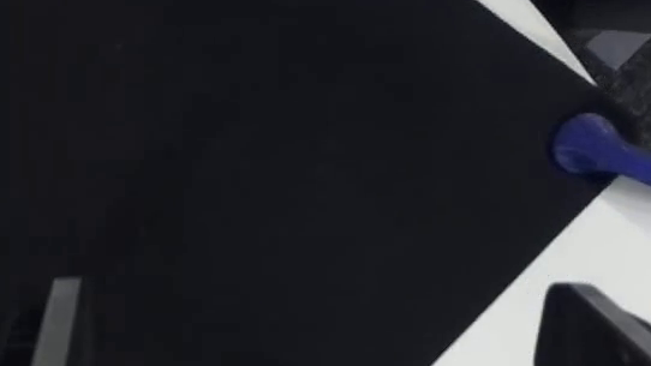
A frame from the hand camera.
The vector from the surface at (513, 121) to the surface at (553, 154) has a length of 25 mm.
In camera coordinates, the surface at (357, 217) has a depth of 448 mm.
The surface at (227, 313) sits 458 mm from the camera.
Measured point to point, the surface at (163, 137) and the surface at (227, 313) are 105 mm apart.
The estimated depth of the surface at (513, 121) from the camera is 438 mm.
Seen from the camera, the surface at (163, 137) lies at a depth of 439 mm.
